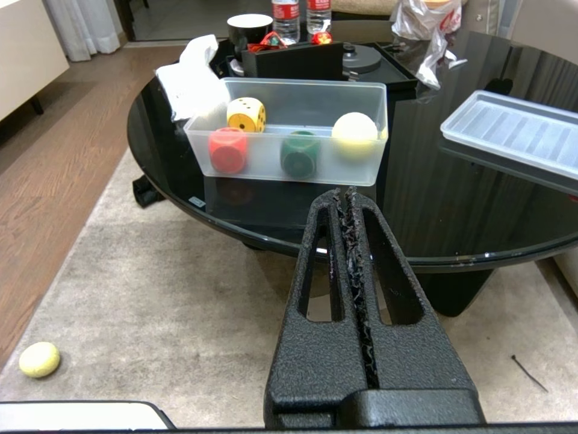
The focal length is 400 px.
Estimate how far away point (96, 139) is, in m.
1.499
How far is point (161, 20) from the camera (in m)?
2.648
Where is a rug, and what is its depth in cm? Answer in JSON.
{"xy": [172, 314], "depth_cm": 87.8}
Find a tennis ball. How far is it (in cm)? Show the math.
Location: (39, 359)
Endpoints: (31, 344), (47, 375)
Size in pixels = √((47 − 31)² + (375 − 344)²) = 35 px
True size ≈ 6.7 cm
Distance = focal length × true size / size in pixels = 400 × 6.7 / 35 = 76.6 cm
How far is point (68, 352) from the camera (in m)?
0.811
